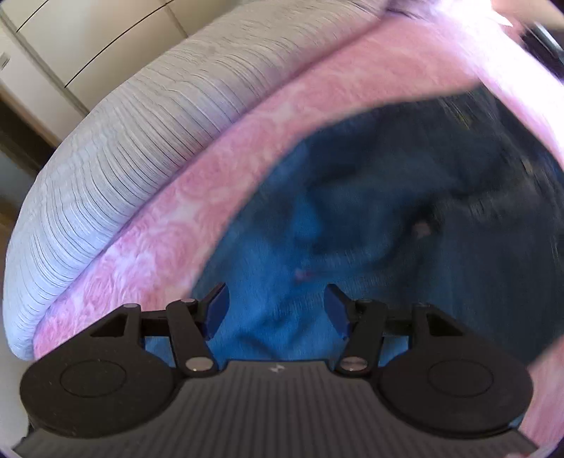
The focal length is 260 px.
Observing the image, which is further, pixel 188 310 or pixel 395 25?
pixel 395 25

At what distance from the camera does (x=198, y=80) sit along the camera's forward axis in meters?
0.409

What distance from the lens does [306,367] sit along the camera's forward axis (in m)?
0.061

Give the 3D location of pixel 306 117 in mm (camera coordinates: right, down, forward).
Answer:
(46, -197, 417)

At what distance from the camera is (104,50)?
0.876 m

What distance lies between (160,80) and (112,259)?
34.4 centimetres

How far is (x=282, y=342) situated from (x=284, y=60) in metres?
0.499

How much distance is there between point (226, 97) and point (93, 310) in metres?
0.439

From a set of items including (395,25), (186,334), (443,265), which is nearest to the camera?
(186,334)

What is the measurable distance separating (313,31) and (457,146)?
15.88 inches

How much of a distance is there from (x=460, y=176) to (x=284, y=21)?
484mm

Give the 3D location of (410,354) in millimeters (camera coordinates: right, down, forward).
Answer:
(36, 34, 61)

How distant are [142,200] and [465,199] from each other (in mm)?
492

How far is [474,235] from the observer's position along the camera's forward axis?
0.244m

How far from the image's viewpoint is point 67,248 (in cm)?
35.3

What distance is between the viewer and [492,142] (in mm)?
271

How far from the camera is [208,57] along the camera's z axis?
414mm

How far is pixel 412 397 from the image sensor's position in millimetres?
46

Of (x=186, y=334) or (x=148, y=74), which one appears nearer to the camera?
(x=186, y=334)

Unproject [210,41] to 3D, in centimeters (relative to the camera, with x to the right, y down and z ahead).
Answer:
(-14.7, -40.2, 43.0)

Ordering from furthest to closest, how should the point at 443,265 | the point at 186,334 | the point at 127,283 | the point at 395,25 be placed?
the point at 395,25, the point at 127,283, the point at 443,265, the point at 186,334

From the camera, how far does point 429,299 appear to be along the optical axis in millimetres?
236

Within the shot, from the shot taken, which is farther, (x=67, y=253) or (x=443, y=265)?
(x=67, y=253)
